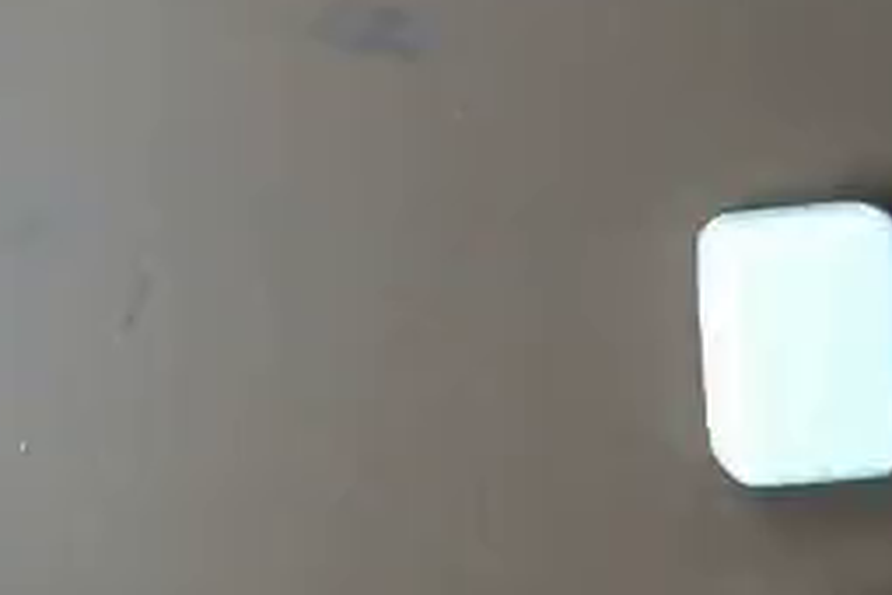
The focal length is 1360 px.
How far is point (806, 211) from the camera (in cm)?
52.5
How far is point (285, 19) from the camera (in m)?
0.547
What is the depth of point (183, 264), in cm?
56.0
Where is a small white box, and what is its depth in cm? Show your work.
Pixel: (813, 334)
Endpoints: (810, 204), (827, 480)
Size in the image = √((827 − 810)² + (480 − 204)²) = 277 px
Real size ≈ 10.8 cm
Depth = focal length × real size ÷ size in the image = 1360 × 10.8 ÷ 277 = 53.0 cm
